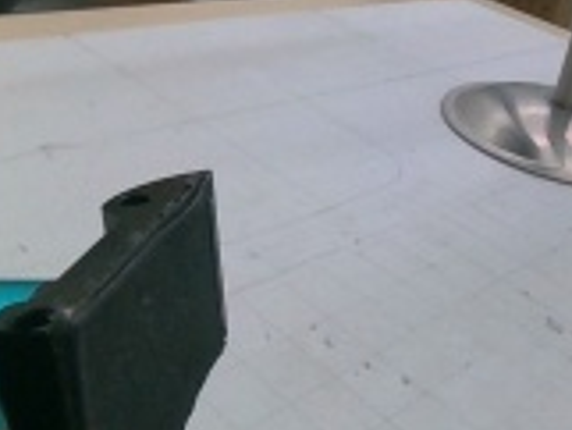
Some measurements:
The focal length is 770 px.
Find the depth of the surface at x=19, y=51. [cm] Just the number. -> 45.9
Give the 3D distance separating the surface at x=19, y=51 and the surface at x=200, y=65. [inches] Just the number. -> 3.8
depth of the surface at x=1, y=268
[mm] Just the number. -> 290
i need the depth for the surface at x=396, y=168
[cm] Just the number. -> 39.2
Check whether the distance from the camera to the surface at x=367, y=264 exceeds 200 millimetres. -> yes
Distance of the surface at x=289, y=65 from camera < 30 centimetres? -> no
